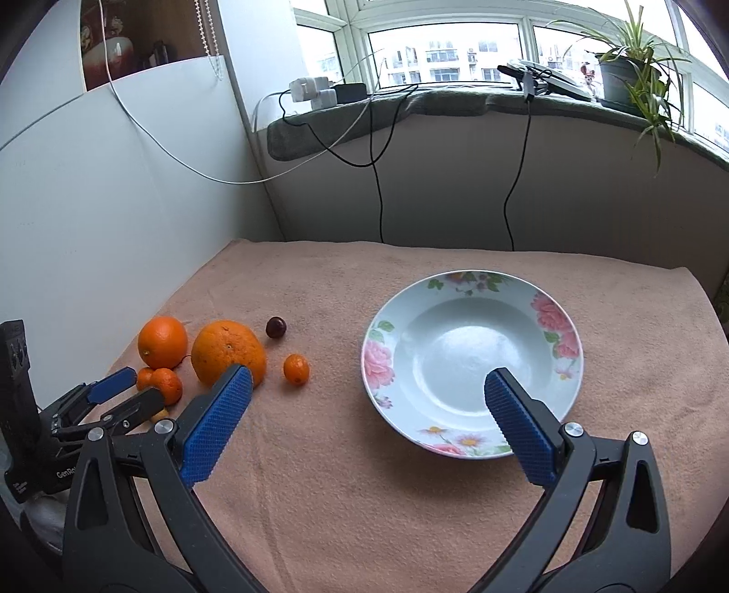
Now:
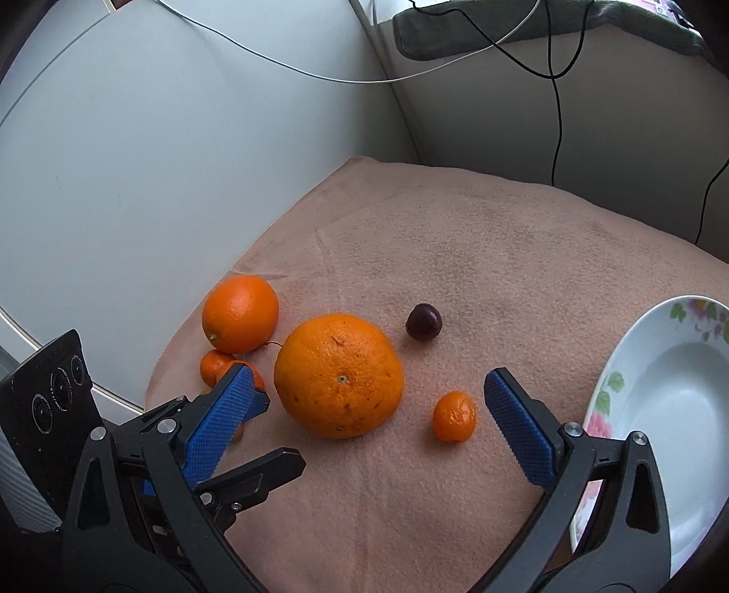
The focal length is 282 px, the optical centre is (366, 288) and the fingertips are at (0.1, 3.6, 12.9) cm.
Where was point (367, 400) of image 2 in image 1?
[243, 359]
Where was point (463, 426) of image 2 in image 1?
[299, 368]
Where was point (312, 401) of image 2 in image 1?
[213, 360]
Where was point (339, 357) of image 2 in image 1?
[226, 335]
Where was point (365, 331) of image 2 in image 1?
[240, 326]
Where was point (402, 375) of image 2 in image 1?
[264, 353]
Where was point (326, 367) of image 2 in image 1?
[220, 340]
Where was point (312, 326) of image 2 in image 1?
[211, 324]
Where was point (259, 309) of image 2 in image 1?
[176, 334]
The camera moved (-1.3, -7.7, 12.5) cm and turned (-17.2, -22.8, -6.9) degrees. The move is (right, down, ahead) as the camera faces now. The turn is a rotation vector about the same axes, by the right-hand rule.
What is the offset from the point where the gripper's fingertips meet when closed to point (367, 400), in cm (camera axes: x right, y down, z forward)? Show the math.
Match in image 1: (243, 359)
Lens distortion: small
With the camera's turn undone = (243, 359) rotated by (17.2, 22.8, 6.9) degrees = (362, 263)
Disparity in y = 263 − 400 = -137 px
Pixels from centre = 263 − 288 = -25 px
Depth = (focal length × move down − pixels from centre × move ahead) ÷ disparity = (282 × (-7.7) − (-25) × 12.5) ÷ (-137) = (-2171.4 − (-312.5)) ÷ (-137) = -1858.9 ÷ (-137) = 13.6 cm
Right of the camera ≈ 0.0 cm
Down from the camera ≈ 5.7 cm
From the fingertips = (right, down, depth) − fingertips = (0.0, 5.7, 13.6) − (0.1, 3.6, 12.9) = (-0.1, 2.1, 0.7) cm
Between the fingers? no
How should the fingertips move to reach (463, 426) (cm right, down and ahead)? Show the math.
Match in image 1: (299, 368)
Lens distortion: too large to triangulate
Depth by eye ≈ 12.5 cm
Right of the camera ≈ 4.9 cm
Down from the camera ≈ 7.0 cm
From the fingertips = (right, down, depth) − fingertips = (4.9, 7.0, 12.5) − (0.1, 3.6, 12.9) = (4.8, 3.4, -0.4) cm
Between the fingers? no
